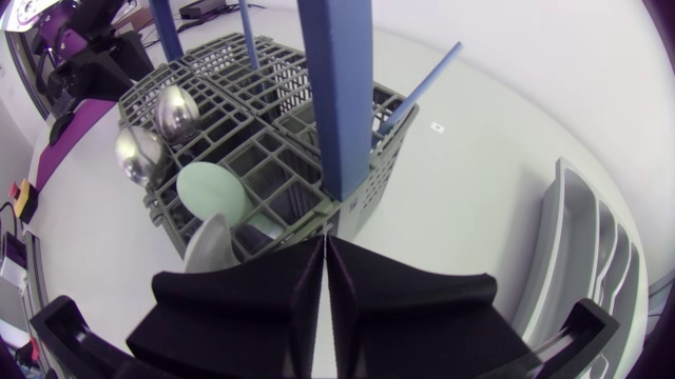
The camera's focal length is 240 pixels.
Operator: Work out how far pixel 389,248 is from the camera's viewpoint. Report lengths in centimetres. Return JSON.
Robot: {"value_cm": 20.5}
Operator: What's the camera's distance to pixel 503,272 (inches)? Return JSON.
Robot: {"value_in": 7.1}
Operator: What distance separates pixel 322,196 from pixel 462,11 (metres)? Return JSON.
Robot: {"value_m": 0.508}
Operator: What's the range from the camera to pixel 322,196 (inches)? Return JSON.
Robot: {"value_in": 4.4}
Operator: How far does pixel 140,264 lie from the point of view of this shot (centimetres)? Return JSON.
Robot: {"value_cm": 18.7}
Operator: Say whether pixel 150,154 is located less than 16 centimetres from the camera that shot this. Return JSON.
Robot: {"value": true}
